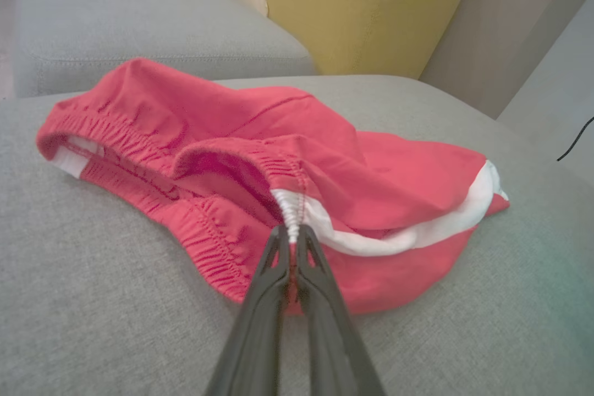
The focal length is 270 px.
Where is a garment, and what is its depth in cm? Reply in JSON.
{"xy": [155, 135], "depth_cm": 15.1}
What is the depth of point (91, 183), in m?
0.165
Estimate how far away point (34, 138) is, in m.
0.185
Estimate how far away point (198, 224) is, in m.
0.132
